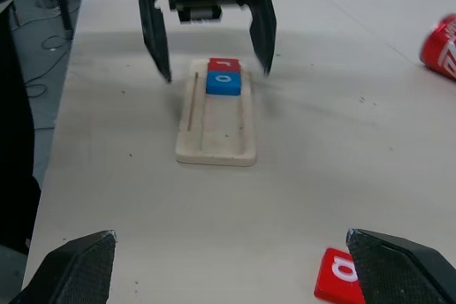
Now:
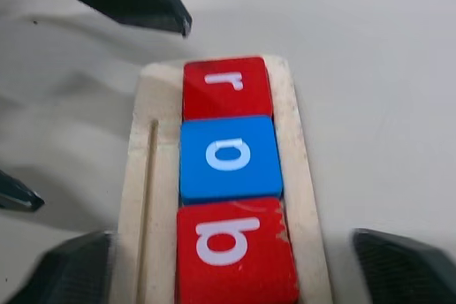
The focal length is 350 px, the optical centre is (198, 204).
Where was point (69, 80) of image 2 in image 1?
[146, 115]
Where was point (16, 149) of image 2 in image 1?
[125, 141]
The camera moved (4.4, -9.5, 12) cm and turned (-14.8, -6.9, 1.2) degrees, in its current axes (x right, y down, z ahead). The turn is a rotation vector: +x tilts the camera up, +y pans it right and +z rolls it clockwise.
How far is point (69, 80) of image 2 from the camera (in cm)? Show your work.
Same point in image 1: (146, 115)
Lens distortion: small
Without the rotation = (146, 115) rotated by (14.8, 6.9, -1.2) degrees = (182, 12)
Shift in x = 182 - 69 = 113 px
Pixels from centre = 182 - 198 = -16 px
Depth = (focal length * move right - pixels from centre * move ahead) / shift = (350 * 4.4 - (-16) * 12) / 113 = (1540 - (-192)) / 113 = 1732 / 113 = 15.3 cm
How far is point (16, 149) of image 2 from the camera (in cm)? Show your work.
Same point in image 1: (125, 141)
Lens distortion: small
Without the rotation = (125, 141) rotated by (14.8, 6.9, -1.2) degrees = (162, 44)
Shift in x = 162 - 16 = 146 px
Pixels from centre = 162 - 198 = -36 px
Depth = (focal length * move right - pixels from centre * move ahead) / shift = (350 * 4.4 - (-36) * 12) / 146 = (1540 - (-432)) / 146 = 1972 / 146 = 13.5 cm
